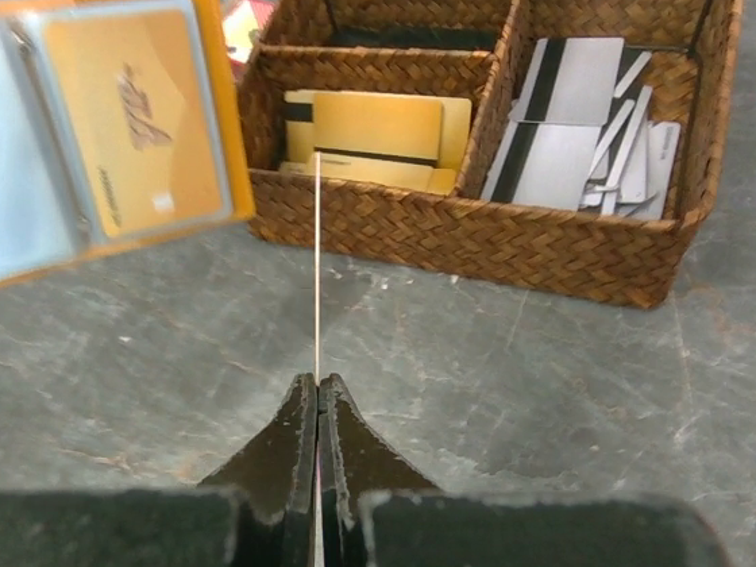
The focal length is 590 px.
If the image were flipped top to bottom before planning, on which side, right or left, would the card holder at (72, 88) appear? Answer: Left.
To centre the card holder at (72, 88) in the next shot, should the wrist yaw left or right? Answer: Left.
